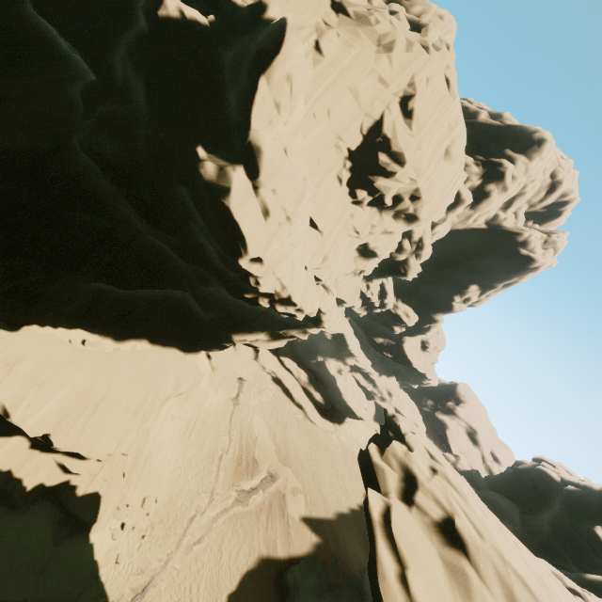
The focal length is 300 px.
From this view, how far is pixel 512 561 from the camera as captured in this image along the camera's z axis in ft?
26.3

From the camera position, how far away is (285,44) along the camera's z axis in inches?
285

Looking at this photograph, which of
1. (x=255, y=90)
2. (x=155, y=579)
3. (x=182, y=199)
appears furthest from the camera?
(x=155, y=579)

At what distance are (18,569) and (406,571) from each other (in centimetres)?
1781

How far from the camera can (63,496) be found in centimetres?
1603

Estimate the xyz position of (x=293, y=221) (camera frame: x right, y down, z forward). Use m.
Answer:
(-0.24, -2.70, 10.24)

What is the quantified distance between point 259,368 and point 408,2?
39.1 meters

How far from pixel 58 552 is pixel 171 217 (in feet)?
58.7

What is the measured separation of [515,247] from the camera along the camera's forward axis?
40719 millimetres

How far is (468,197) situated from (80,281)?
104 ft

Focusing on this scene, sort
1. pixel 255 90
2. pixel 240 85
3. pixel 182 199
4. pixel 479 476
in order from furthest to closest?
pixel 479 476 → pixel 182 199 → pixel 240 85 → pixel 255 90

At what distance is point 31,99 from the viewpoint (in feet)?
35.9

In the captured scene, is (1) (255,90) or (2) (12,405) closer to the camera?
(1) (255,90)

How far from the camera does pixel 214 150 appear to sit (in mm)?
8609

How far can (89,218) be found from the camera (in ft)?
39.2

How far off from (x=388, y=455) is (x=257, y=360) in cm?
3014

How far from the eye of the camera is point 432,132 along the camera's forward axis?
65.3 feet

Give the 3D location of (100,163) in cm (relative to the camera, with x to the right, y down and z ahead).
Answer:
(-596, -409, 893)

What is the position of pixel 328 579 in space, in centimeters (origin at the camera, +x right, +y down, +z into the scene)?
(211, 2121, 2289)

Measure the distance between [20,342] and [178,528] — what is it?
15.4m

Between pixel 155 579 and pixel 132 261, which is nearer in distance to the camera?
pixel 132 261

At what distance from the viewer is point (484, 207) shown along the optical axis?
36312 mm

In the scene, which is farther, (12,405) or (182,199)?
(12,405)
